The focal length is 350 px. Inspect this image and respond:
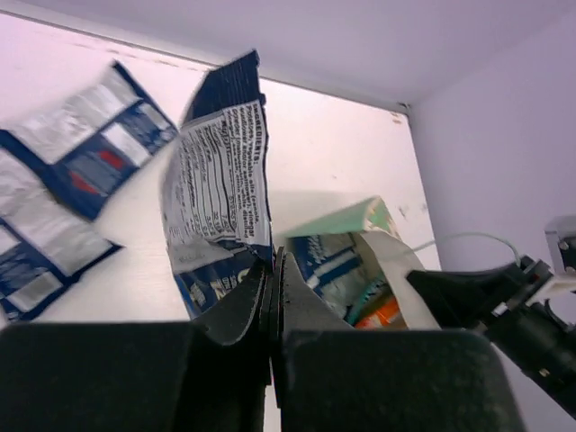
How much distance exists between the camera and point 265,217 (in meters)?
0.13

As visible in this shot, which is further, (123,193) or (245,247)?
(123,193)

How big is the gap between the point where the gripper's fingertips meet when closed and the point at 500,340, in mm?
265

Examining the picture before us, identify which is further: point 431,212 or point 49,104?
point 431,212

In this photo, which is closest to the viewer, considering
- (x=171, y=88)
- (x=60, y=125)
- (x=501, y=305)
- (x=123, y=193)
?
(x=501, y=305)

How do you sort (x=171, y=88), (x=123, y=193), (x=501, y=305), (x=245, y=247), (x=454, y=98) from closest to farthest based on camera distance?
(x=245, y=247), (x=501, y=305), (x=123, y=193), (x=171, y=88), (x=454, y=98)

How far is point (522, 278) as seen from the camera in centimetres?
29.7

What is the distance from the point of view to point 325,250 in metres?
0.46

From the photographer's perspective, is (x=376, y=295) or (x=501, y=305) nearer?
(x=501, y=305)

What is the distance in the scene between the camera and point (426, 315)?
0.38 metres

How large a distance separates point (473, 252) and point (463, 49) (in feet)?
1.47

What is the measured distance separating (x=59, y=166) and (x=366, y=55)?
57.5 centimetres

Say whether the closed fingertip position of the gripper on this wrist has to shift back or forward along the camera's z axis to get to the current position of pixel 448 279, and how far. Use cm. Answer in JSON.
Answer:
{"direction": "forward", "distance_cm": 20.6}

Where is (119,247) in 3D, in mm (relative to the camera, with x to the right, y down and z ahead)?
(-212, 35, 424)

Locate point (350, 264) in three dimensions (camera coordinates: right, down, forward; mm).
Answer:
(76, 60, 469)

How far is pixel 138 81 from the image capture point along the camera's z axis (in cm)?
51.6

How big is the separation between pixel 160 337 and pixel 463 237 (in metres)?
0.90

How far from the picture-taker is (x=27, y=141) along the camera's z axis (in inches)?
15.13

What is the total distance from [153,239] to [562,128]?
77.2 centimetres

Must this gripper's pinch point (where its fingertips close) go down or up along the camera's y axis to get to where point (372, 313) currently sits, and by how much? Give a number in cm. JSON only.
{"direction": "down", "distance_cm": 10.0}

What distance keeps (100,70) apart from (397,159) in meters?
0.62

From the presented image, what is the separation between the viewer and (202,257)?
0.17m

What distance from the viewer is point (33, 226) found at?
366 mm

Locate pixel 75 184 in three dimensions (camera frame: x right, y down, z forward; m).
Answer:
(-0.256, -0.040, 0.407)

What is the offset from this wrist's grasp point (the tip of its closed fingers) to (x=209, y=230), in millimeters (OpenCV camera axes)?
(-30, -19, 9)

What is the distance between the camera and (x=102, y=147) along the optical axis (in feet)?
1.42

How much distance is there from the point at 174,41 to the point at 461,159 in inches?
26.61
